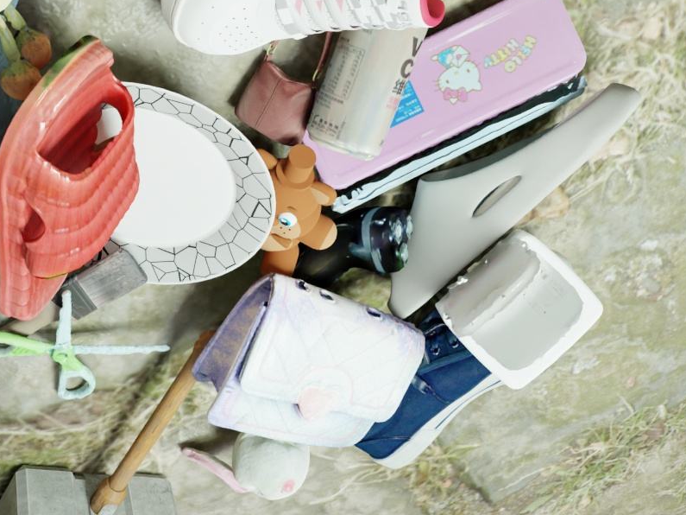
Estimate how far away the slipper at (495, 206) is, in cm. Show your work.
Edges: (388, 302), (634, 88)
Real size parallel to the image plane ≈ 26.7 cm
Size in the image = √((634 − 388)² + (302 − 88)²) = 326 px
Focal length ≈ 790 px
Distance = focal length × real size / size in the image = 790 × 26.7 / 326 = 64.7 cm
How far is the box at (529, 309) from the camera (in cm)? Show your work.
Edges: (470, 353), (568, 264)
Real size parallel to the image plane ≈ 10.5 cm
Size in the image = √((568 − 470)² + (353 − 264)²) = 132 px
Distance = focal length × real size / size in the image = 790 × 10.5 / 132 = 62.8 cm
